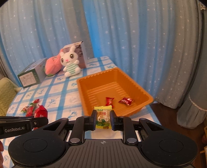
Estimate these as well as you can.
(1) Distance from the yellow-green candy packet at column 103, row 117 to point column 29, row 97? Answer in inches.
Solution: 23.7 in
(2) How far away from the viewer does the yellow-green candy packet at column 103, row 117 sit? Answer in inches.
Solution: 5.3 in
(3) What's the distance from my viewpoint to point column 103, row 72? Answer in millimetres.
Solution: 462 mm
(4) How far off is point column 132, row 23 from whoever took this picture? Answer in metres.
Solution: 0.605 m
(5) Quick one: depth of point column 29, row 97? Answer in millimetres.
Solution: 495 mm
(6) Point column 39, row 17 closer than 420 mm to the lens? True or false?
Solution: false
